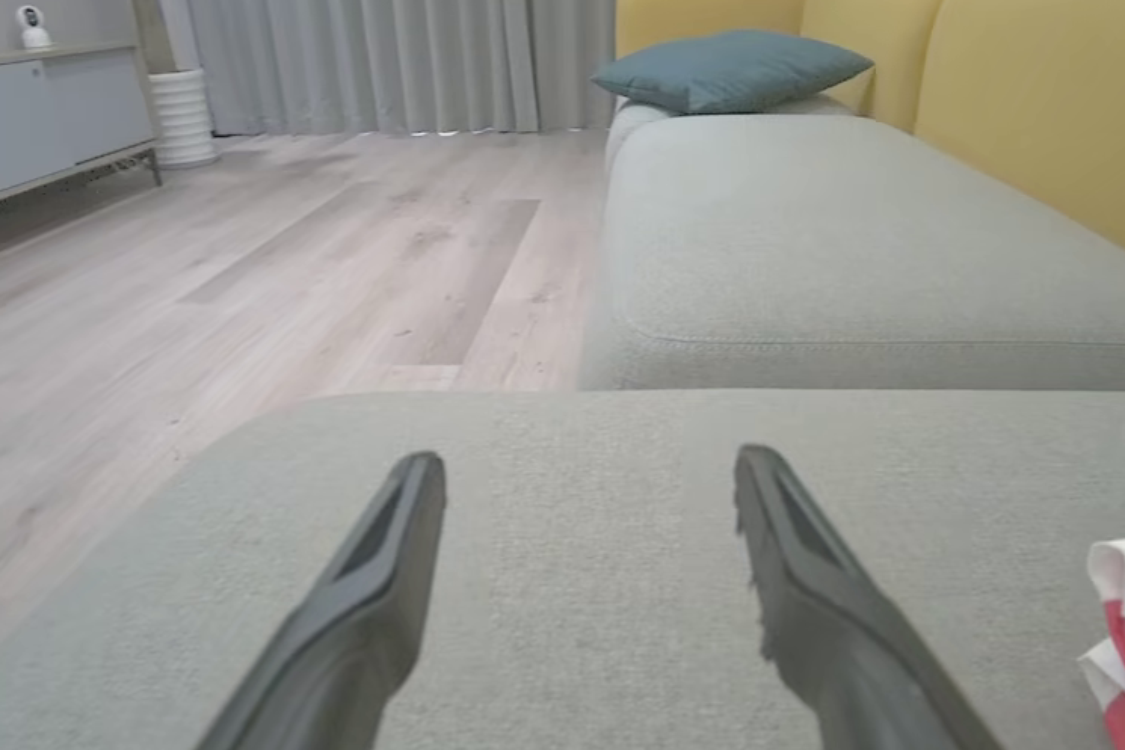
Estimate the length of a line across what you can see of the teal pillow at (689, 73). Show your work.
Real size ≈ 65.0 cm
Edge pixels: (592, 77), (868, 66)
Size in pixels = √((868 - 592)² + (77 - 66)²) = 276 px
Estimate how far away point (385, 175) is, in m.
2.785
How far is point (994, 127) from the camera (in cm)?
114.3
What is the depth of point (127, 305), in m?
1.657
